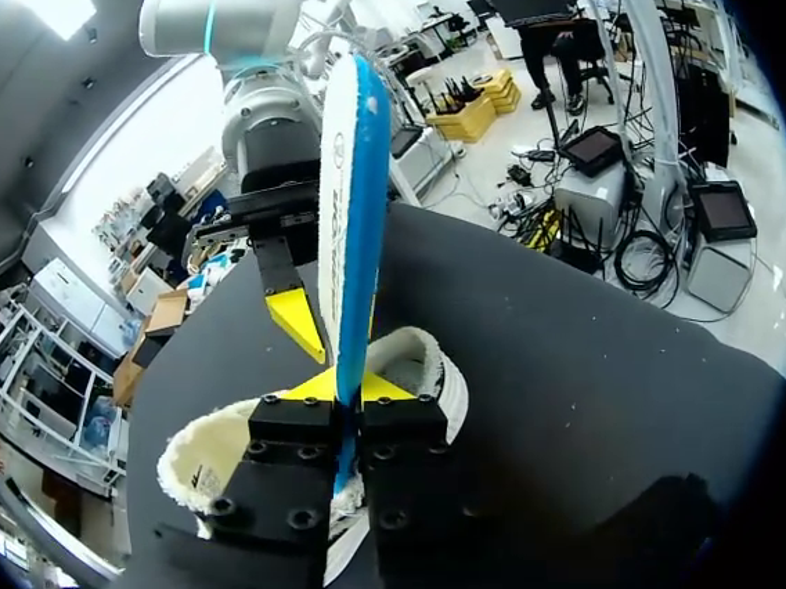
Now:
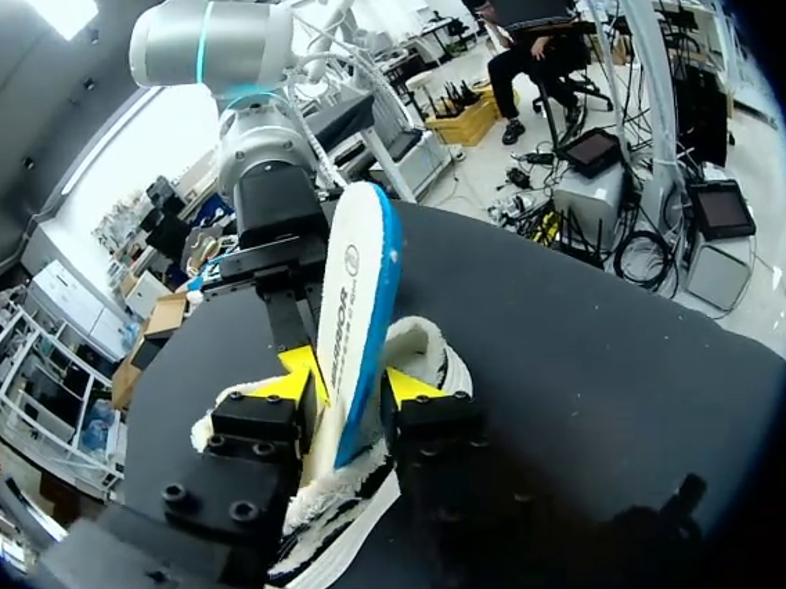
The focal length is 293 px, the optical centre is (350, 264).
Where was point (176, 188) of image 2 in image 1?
[177, 185]
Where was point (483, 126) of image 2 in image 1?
[484, 122]
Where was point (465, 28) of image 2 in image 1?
[466, 23]
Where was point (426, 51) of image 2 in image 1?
[427, 47]
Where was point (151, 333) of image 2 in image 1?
[152, 331]
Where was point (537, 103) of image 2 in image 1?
[537, 100]
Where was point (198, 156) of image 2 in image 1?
[199, 153]
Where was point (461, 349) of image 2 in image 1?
[459, 361]
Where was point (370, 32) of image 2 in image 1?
[369, 28]
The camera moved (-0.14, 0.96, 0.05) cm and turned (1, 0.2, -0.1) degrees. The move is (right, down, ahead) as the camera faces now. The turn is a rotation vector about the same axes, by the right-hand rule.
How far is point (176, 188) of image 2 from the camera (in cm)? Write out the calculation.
In image 1: (177, 185)
Lens distortion: too large to triangulate
Depth by eye ≈ 357.4 cm
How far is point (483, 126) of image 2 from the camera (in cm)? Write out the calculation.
In image 1: (484, 122)
Lens distortion: too large to triangulate
Depth by eye ≈ 184.9 cm
